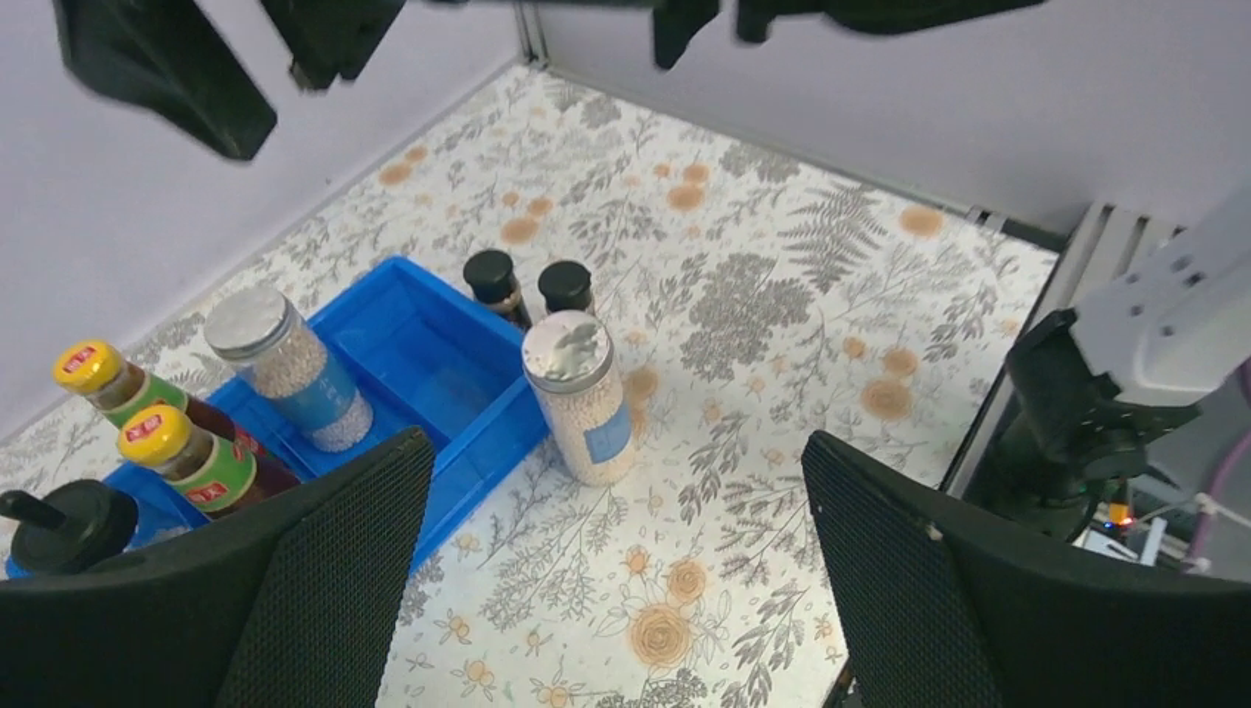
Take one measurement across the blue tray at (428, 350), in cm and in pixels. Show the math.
True span ≈ 20.8 cm
Edges: (313, 317), (492, 488)
Span in pixels = √((492 − 313)² + (488 − 317)²) = 248 px
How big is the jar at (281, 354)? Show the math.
True span ≈ 15.4 cm
Edges: (224, 300), (365, 435)
Span in pixels = √((365 − 224)² + (435 − 300)²) = 195 px
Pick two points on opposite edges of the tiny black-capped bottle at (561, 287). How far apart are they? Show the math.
True span ≈ 4.0 cm
Edges: (539, 287), (590, 287)
Span in pixels = 590 − 539 = 51 px
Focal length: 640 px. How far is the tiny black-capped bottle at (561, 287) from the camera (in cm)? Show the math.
Distance = focal length × true span / span in pixels = 640 × 4.0 / 51 = 50.2 cm
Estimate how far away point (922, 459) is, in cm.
48.7
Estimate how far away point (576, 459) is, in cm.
46.8
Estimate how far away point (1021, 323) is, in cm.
54.8
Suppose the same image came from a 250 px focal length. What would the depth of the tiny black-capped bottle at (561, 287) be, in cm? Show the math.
Distance = focal length × true span / span in pixels = 250 × 4.0 / 51 = 19.6 cm
